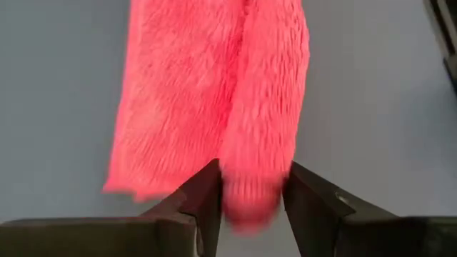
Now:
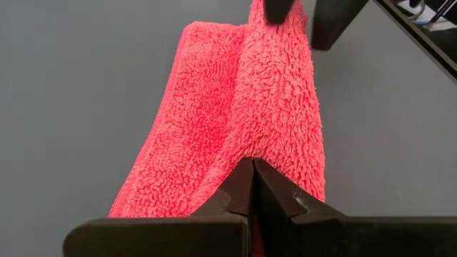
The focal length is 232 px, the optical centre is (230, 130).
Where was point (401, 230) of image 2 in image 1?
on the gripper
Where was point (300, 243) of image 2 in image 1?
on the gripper
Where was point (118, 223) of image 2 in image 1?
on the gripper
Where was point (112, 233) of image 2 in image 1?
on the gripper
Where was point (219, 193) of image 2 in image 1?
on the gripper
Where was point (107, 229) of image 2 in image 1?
on the gripper
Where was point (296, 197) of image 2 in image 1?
on the gripper
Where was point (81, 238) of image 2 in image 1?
on the gripper
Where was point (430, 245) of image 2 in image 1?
on the gripper
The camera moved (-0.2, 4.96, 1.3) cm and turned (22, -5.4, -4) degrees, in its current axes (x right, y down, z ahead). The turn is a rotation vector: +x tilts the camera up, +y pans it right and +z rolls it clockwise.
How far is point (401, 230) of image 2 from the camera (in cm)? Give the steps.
Same point in image 1: it moves with the camera, so can't triangulate
Depth ≈ 3.5 cm
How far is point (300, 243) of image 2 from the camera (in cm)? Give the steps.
Same point in image 1: it moves with the camera, so can't triangulate
Depth ≈ 5.2 cm
